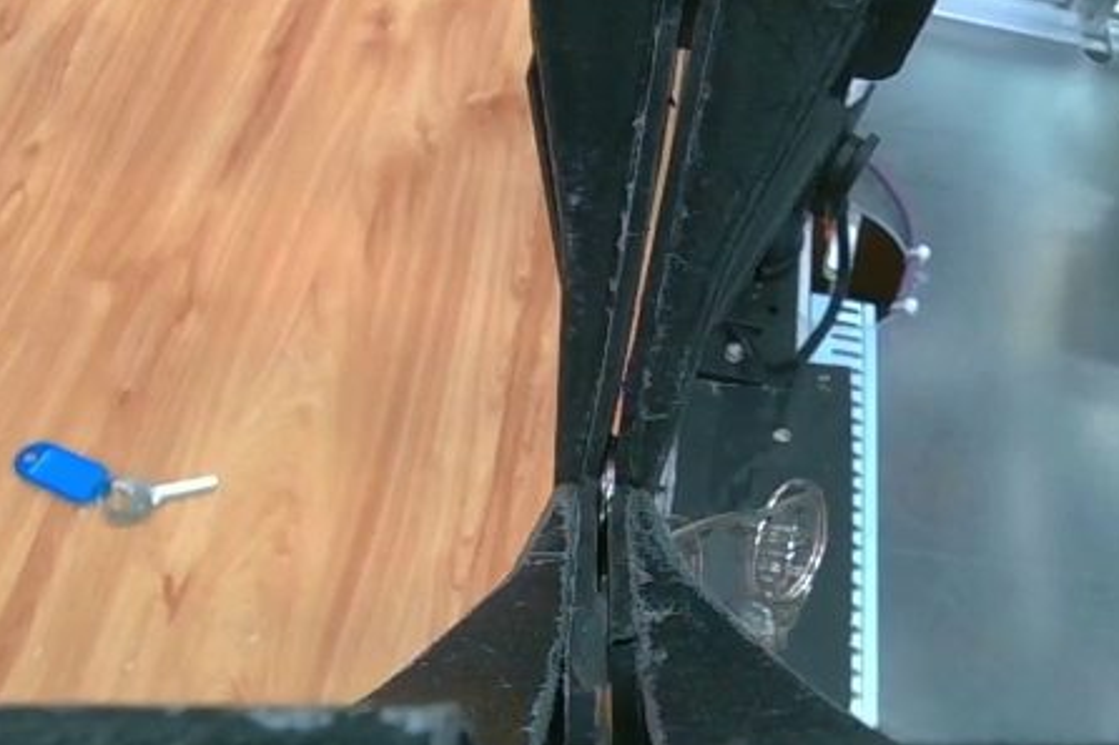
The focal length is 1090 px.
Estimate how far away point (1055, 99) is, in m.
0.77
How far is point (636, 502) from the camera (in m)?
0.14
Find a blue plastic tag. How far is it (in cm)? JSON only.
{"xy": [56, 470], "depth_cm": 51.9}
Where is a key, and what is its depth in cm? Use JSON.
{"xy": [129, 502], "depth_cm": 51.8}
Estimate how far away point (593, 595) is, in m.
0.12
